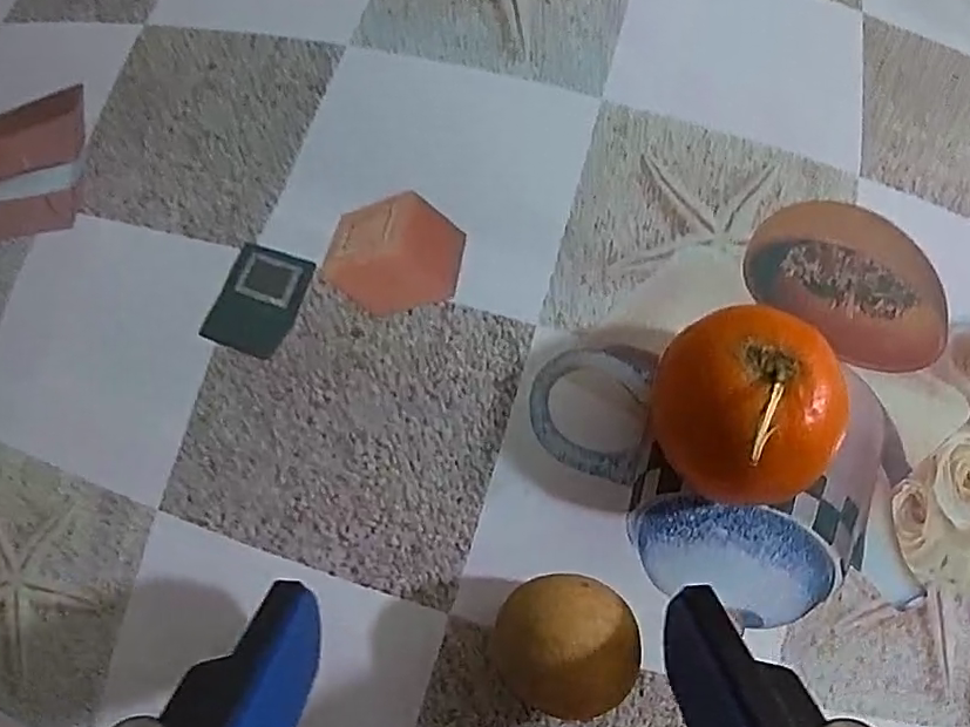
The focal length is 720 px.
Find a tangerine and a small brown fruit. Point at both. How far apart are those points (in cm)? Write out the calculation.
Tangerine: pixel (750, 401), depth ≈ 11.4 cm
Small brown fruit: pixel (568, 665), depth ≈ 11.3 cm
Gap across the image ≈ 5.3 cm
Depth gap = 11.4 − 11.3 = 0.1 cm
Distance = √(gap across the image² + depth gap²) = √(5.3² + 0.1²) = 5.3 cm
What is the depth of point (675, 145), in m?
0.16
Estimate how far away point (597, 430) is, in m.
0.14
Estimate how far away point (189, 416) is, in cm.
14.9
